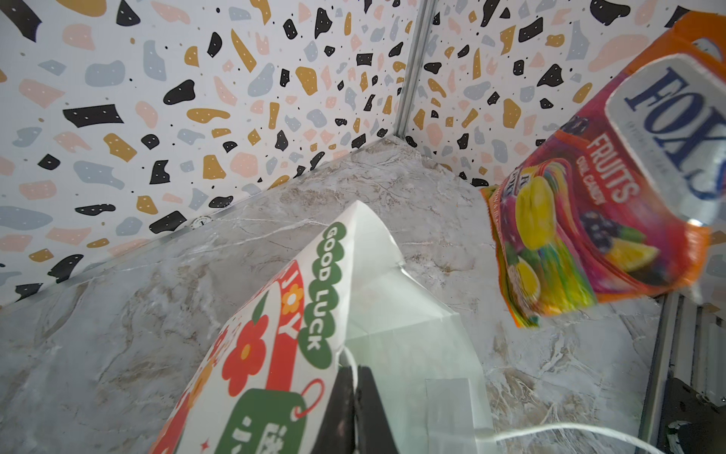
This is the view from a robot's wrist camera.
1. I need the actual distance from the spot at pixel <577, 16> to the spot at pixel <154, 340>, not the on-screen one. Give it in millimeters. Return JSON.
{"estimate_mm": 867}
2. I need the actual distance from the spot at pixel <162, 140> to the spot at pixel <360, 432>, not the on-screen one. Give it in millimeters. Return JSON.
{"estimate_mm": 501}
3. I need the actual distance from the spot at pixel <433, 90> to the spot at pixel <270, 233>, not the on-screen one. Give it in millimeters. Return JSON.
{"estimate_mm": 570}
4. Who's farther from the camera here, the spot at pixel <433, 90> or the spot at pixel <270, 233>? Return JSON.
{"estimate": "spot at pixel <433, 90>"}
5. Compute the depth of the spot at pixel <351, 63> in camera coordinates. Give it in millimeters. Return JSON.
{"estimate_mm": 567}
6. The spot at pixel <360, 432> closer than the spot at pixel <154, 340>? Return JSON.
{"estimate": true}
